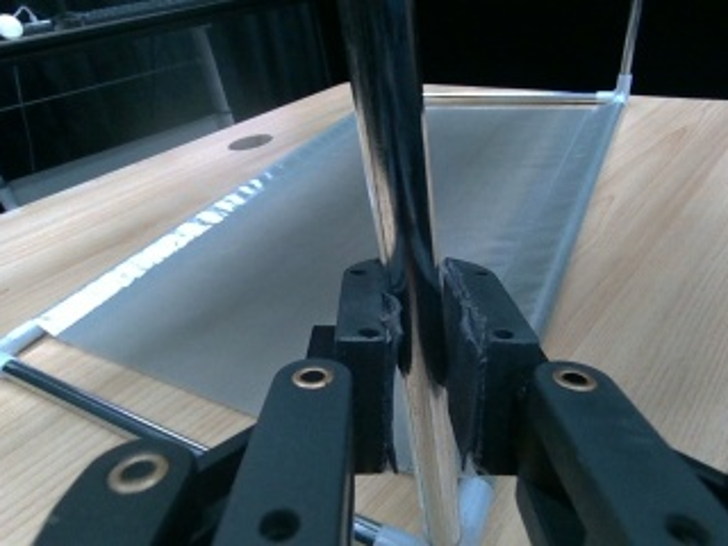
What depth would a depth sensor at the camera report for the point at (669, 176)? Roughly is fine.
0.34 m.
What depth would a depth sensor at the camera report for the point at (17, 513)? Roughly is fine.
0.19 m.
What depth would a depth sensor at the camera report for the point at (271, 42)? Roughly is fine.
2.17 m.
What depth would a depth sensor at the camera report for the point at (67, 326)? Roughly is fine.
0.29 m.
